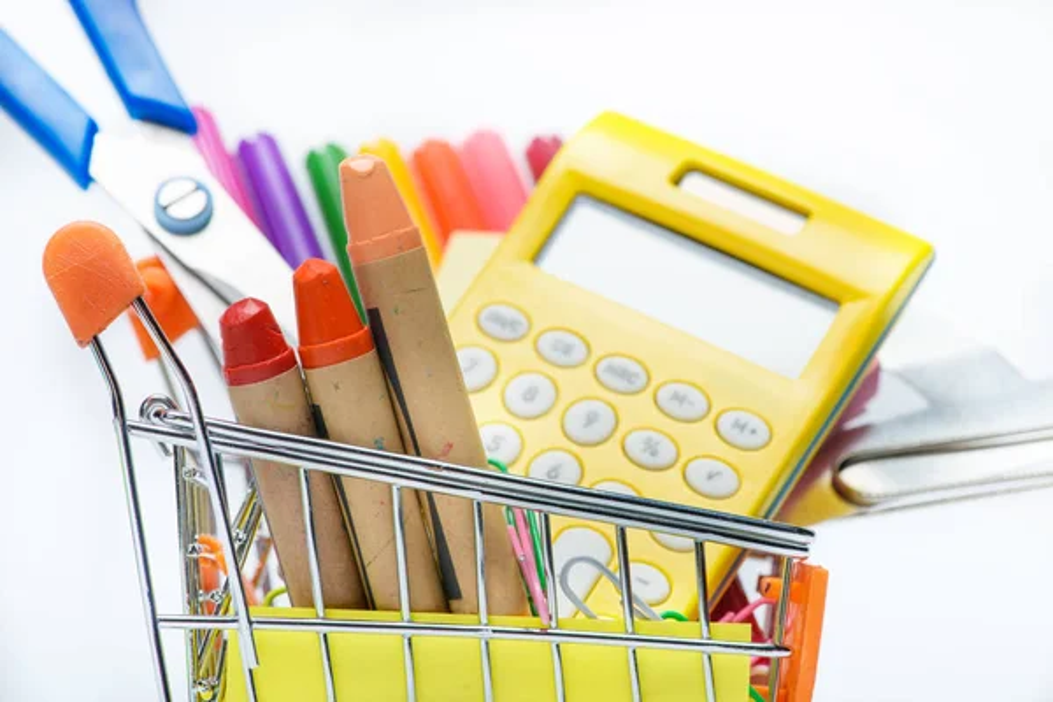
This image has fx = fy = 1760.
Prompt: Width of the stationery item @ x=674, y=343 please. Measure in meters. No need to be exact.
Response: 0.07

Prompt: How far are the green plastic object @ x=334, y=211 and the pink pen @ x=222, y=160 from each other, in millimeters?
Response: 24

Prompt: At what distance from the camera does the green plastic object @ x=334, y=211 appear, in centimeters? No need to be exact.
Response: 35

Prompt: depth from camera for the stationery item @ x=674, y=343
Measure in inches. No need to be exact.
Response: 12

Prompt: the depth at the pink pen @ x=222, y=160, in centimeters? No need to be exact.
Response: 35

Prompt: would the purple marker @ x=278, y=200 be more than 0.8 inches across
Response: no

